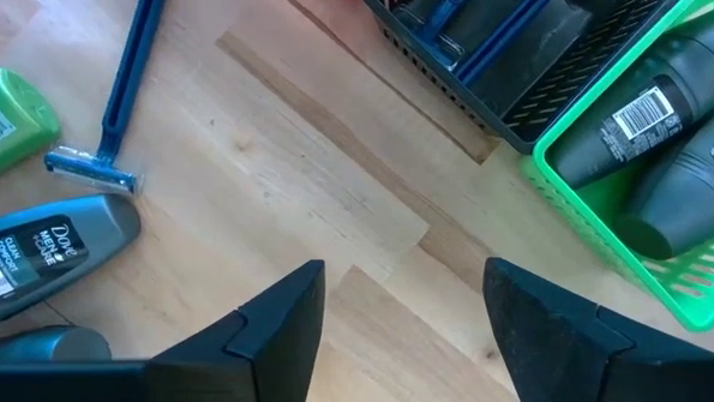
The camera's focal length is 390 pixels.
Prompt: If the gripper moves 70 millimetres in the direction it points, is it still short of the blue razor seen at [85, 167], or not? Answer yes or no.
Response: yes

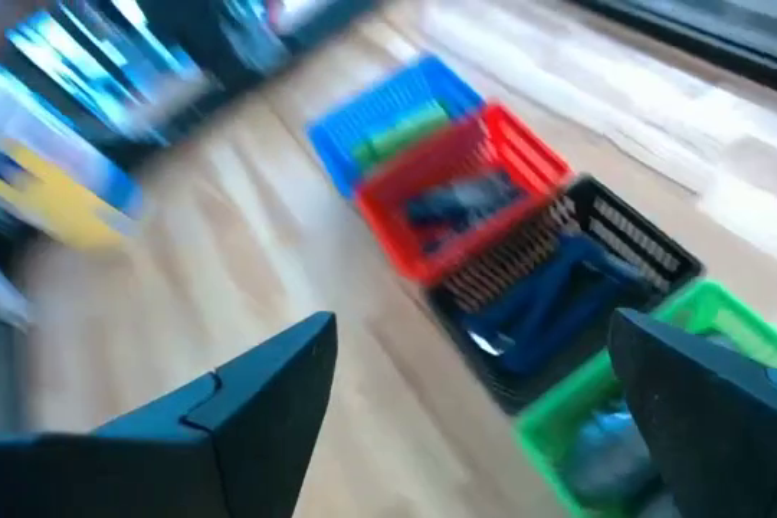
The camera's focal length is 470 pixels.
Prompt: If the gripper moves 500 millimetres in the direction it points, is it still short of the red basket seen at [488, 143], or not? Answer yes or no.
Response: no

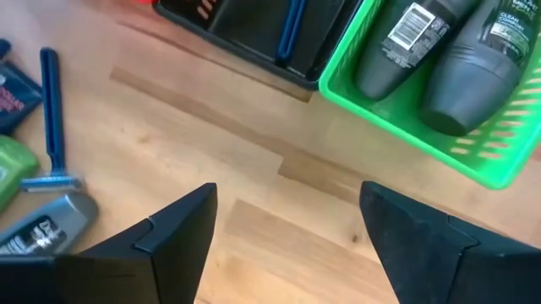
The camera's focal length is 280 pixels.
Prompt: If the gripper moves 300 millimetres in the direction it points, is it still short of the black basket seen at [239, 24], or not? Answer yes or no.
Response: no

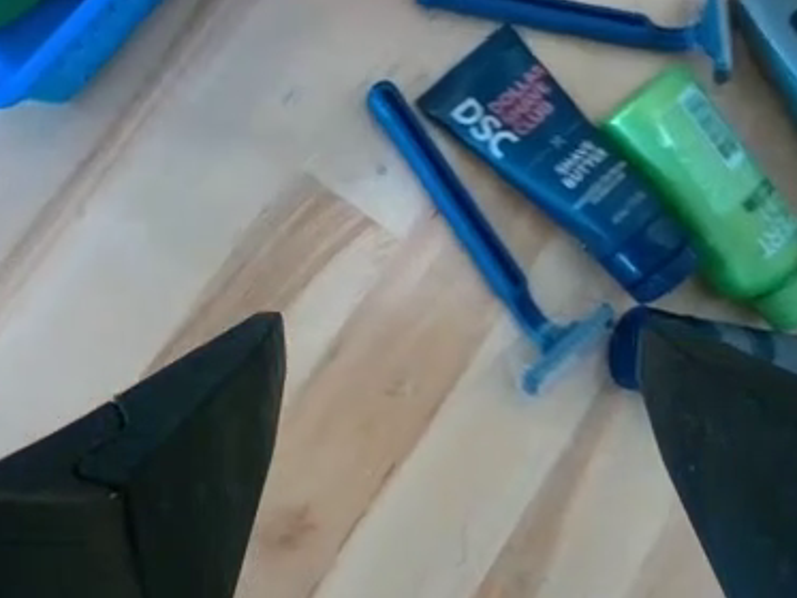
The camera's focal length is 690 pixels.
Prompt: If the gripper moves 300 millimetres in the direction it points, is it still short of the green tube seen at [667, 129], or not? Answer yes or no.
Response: no

